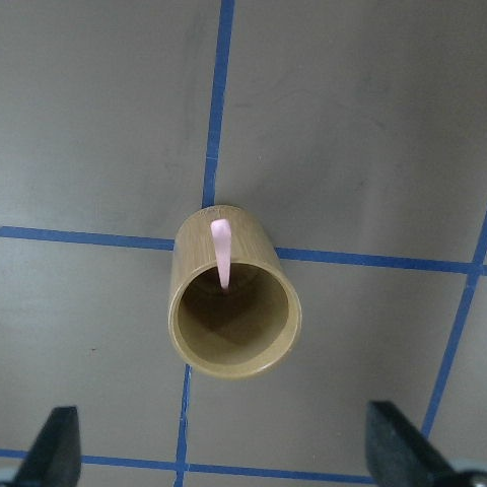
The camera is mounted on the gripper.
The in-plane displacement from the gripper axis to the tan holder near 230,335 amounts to 20 millimetres right and 27 millimetres down.
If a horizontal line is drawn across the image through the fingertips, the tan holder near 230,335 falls above it.
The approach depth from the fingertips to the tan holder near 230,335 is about 174 millimetres.
